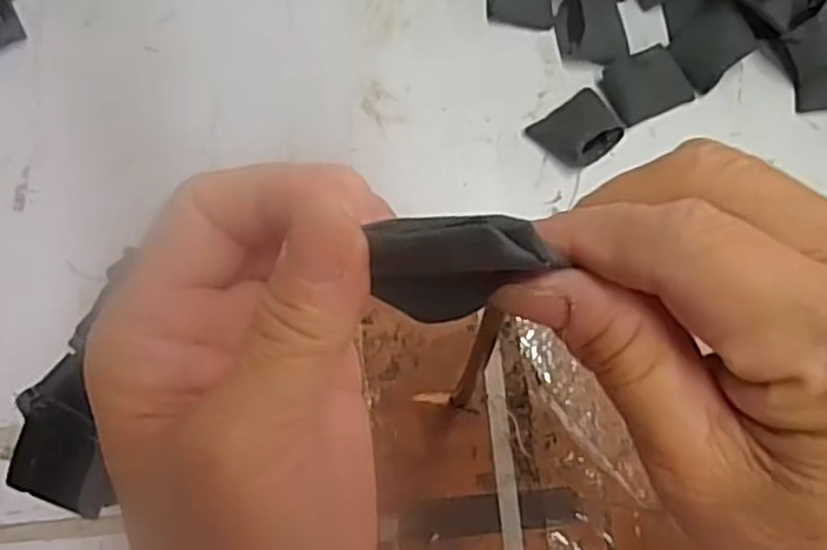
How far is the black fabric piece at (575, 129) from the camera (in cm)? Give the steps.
Edge pixels: (544, 152), (610, 107)
Actual span: about 4.2 cm
Apparent span = sqrt((610 - 544)^2 + (152 - 107)^2) = 80 px
Focal length: about 740 px
Depth = focal length * actual span / apparent span = 740 * 4.2 / 80 = 38.9 cm
